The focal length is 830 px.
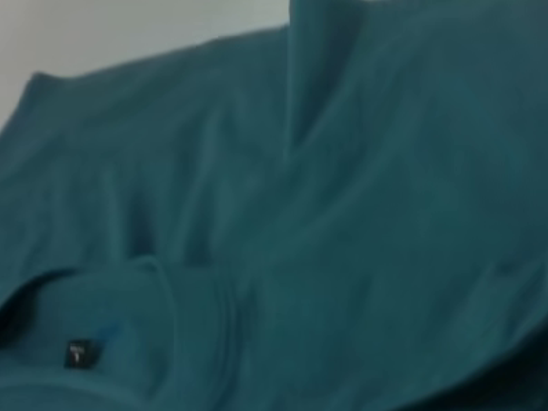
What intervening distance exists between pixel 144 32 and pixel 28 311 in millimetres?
305

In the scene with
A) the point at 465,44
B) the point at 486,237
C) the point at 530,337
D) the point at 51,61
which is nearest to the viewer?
the point at 530,337

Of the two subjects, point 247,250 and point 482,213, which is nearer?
point 482,213

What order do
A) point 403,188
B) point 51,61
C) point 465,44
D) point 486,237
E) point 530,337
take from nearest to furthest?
1. point 530,337
2. point 486,237
3. point 403,188
4. point 465,44
5. point 51,61

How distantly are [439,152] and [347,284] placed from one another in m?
0.084

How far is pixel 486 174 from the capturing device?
0.368 m

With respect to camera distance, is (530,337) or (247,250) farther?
(247,250)

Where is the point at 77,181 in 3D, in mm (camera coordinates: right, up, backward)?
(-128, 16, -550)

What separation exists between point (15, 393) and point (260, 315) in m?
0.137

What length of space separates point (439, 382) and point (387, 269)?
74mm

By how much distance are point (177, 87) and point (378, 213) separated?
240 millimetres

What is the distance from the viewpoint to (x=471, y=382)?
28.2 cm

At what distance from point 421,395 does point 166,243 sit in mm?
200

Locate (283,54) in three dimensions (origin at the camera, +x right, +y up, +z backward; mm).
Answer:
(6, 96, -538)

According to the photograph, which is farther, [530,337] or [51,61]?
[51,61]

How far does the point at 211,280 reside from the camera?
1.330 feet

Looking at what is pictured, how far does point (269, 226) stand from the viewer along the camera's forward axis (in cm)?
41.6

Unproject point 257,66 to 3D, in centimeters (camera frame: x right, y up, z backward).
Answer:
(-1.1, 8.9, -54.4)

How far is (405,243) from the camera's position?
0.360 meters

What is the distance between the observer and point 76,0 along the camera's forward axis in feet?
2.727

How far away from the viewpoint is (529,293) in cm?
29.3

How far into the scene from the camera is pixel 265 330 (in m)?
0.361

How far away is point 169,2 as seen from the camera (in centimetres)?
71.1
